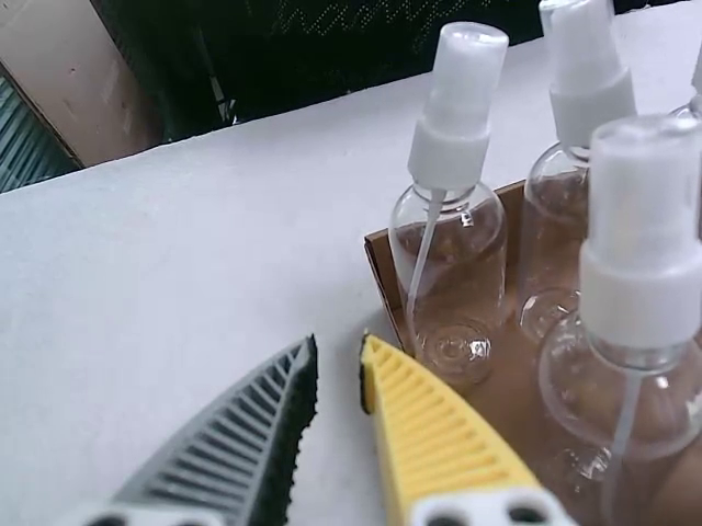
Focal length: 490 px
[request] From where the camera stands, is the point at column 70, row 310 or the point at column 578, row 419 closer?
[reply] point at column 578, row 419
[request] How far is the point at column 222, row 344 located from the point at column 618, row 380? Report lengths in centimeters. Just the number.
[reply] 20.1
[request] From this vantage point, how far off is the point at column 659, row 319? Report lengths in centimeters. Just the number.
[reply] 9.6
[request] What distance separates the point at column 24, row 388 from the camera? Report lengths in centimeters. Just the number.
[reply] 27.3
[request] Between the point at column 578, row 419 and the point at column 674, row 36, how far is it? Report lengths in centimeters. Just the number.
[reply] 37.0
[request] I'd like the distance from the camera to the point at column 674, row 36. Report lengths in centimeters. Just the number.
[reply] 36.6
